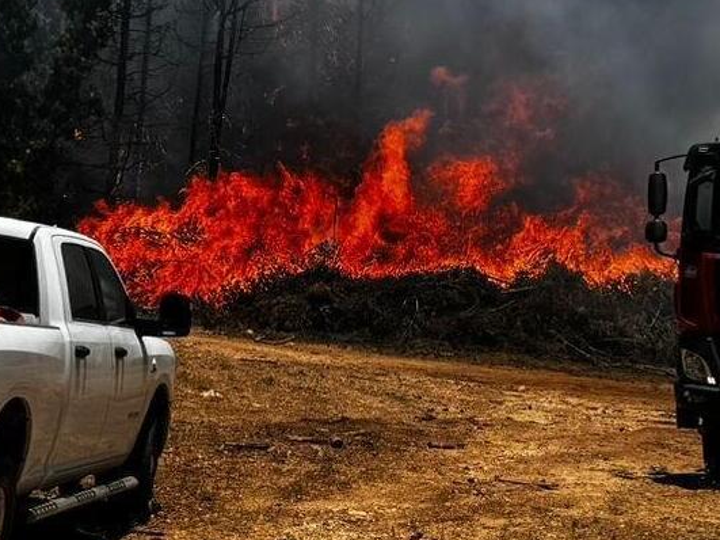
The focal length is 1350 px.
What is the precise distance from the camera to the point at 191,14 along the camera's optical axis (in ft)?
178

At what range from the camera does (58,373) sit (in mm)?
7789

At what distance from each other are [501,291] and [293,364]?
10.6 m

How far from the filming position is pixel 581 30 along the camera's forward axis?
48.1 metres

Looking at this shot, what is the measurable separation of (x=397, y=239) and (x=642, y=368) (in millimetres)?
11088

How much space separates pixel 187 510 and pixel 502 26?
39022 mm

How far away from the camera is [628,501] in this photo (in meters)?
12.0

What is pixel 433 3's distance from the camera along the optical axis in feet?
165

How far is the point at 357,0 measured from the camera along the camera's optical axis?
52.2m

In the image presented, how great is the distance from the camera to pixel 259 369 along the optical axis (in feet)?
73.8

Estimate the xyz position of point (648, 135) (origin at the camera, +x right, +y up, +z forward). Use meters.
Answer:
(10.03, 4.69, 46.44)

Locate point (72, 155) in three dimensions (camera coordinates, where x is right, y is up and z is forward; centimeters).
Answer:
(-1024, 411, 4841)

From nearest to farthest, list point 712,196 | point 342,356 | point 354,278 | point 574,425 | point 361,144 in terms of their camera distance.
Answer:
point 712,196, point 574,425, point 342,356, point 354,278, point 361,144

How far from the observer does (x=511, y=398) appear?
22.9 metres

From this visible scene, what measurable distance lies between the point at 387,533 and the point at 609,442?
25.2 ft

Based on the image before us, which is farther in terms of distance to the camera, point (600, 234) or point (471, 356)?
point (600, 234)

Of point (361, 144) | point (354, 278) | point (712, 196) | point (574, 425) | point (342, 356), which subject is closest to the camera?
point (712, 196)

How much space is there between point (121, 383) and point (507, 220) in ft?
105

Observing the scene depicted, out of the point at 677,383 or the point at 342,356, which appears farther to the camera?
the point at 342,356

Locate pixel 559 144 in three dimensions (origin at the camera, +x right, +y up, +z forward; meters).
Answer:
(6.51, 4.10, 43.76)

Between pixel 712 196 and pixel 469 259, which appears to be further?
pixel 469 259

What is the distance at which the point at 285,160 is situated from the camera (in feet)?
149

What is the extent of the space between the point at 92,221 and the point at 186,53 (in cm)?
1747
